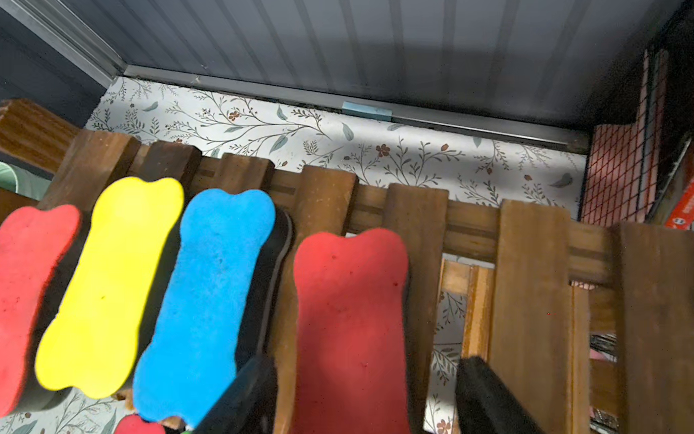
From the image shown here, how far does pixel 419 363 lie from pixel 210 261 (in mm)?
77

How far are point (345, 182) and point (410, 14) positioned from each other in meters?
0.259

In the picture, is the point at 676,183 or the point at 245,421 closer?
the point at 245,421

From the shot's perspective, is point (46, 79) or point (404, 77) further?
point (46, 79)

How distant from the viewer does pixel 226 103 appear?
1.748 ft

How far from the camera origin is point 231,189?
0.504 feet

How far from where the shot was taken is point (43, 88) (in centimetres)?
55.5

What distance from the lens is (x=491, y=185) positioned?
0.400 m

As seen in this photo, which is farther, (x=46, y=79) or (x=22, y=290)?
(x=46, y=79)

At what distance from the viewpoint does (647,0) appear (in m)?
0.235

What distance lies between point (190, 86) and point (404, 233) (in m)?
0.558

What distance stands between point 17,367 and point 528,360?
0.557 ft

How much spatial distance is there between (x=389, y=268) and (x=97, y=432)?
48.3cm

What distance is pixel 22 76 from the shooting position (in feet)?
1.725

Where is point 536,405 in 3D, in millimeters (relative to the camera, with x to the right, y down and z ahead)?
(58, 53, 106)

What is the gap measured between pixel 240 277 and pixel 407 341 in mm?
59

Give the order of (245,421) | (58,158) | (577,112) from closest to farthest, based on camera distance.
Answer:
(245,421) < (58,158) < (577,112)

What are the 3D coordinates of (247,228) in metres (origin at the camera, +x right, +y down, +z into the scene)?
(-0.035, 0.003, 0.125)

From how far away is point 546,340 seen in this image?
111mm

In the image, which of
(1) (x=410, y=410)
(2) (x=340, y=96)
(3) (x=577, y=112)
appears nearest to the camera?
(1) (x=410, y=410)

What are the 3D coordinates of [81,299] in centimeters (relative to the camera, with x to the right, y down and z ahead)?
(-9.3, 2.6, 13.0)

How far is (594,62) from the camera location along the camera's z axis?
29.8 centimetres

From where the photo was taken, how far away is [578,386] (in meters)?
0.114
